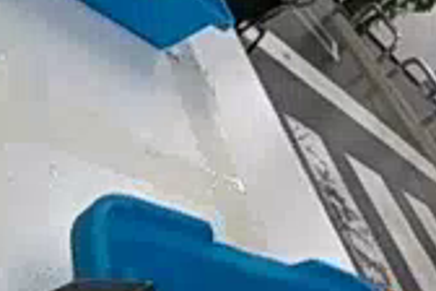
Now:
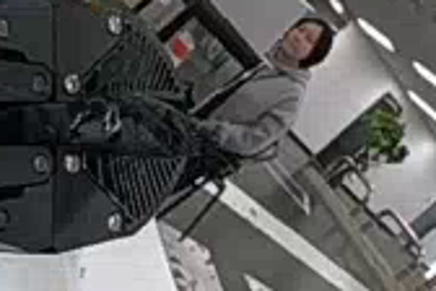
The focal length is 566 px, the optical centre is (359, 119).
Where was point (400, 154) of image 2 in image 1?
[429, 2]
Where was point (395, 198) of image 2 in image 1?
[421, 47]
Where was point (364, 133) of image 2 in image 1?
out of view
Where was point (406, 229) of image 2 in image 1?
[431, 78]
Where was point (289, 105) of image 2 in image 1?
out of view
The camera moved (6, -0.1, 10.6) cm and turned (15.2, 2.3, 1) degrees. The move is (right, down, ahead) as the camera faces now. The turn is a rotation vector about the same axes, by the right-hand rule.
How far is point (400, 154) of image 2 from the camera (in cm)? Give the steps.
Match in image 1: (429, 2)
Lens distortion: small
Corrected for the turn = (429, 2) rotated by (-15.2, -2.3, -1) degrees = (404, 153)
Parallax in x = 404 - 400 = 4 px, too small to triangulate
Estimated depth: about 785.8 cm
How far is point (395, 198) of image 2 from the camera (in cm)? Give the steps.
Match in image 1: (421, 47)
Lens distortion: small
Corrected for the turn = (421, 47) rotated by (-15.2, -2.3, -1) degrees = (398, 197)
Parallax in x = 398 - 395 = 3 px, too small to triangulate
Estimated depth: about 788.1 cm
